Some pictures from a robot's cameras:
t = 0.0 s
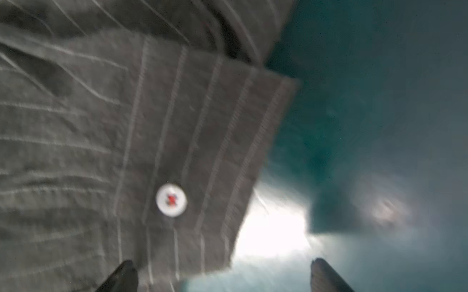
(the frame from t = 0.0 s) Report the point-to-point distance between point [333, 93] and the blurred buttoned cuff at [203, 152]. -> 5.3 centimetres
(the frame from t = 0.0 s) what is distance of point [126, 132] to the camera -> 8.8 centimetres
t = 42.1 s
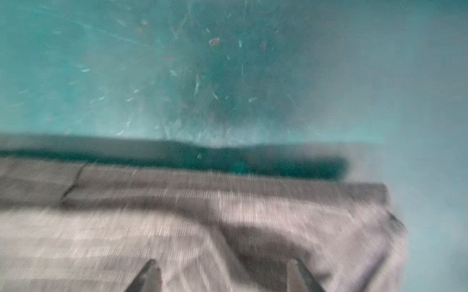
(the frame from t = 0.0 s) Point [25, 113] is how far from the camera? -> 8.6 centimetres
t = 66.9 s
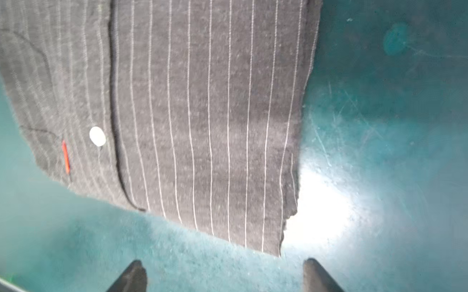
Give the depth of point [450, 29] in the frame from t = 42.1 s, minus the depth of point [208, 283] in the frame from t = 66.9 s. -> -8.3 centimetres
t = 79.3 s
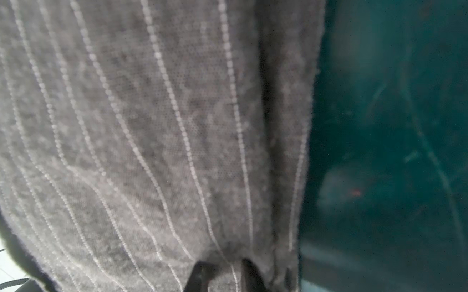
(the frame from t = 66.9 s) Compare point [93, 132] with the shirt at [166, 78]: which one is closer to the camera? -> the shirt at [166, 78]
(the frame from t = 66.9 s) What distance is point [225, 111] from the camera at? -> 14.5 centimetres
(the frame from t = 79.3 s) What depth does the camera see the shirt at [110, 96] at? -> 5.6 centimetres
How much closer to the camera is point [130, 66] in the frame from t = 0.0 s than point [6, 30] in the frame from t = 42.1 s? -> 3.1 centimetres
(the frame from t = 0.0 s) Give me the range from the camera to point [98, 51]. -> 8.0 centimetres
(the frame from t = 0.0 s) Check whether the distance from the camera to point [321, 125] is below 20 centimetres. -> yes
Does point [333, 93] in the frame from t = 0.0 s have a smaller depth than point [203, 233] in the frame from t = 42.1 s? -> yes
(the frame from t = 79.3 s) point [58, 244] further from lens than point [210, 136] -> yes
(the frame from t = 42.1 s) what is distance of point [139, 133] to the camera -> 13.4 centimetres
